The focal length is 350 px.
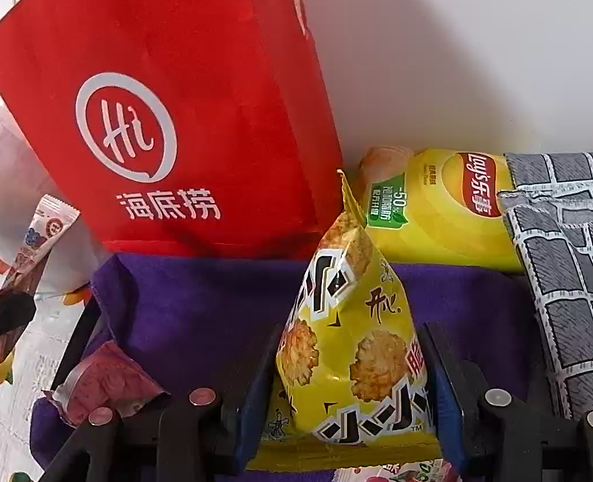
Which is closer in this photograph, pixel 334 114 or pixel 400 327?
pixel 400 327

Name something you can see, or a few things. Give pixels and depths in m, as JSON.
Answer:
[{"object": "yellow packet", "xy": [349, 348], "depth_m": 0.076}]

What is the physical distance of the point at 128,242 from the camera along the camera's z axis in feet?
0.96

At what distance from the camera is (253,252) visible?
255 mm

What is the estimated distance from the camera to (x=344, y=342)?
7.6cm

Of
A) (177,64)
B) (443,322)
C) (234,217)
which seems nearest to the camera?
(177,64)

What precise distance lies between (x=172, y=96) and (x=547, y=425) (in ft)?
0.67

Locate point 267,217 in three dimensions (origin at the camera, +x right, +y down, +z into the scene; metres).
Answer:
(-0.018, -0.015, 0.224)

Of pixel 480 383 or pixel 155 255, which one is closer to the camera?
pixel 480 383

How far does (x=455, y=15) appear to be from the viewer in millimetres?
208

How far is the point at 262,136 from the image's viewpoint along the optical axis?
6.99 inches

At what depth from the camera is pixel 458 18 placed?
0.21 meters

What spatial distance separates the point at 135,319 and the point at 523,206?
0.32 m

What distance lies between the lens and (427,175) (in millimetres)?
250

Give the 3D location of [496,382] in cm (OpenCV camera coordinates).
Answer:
(10.6, 7.8, 15.8)

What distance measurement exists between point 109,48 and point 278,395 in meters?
0.18

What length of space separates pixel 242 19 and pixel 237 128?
6.0 cm

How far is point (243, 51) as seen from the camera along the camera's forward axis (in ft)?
0.46
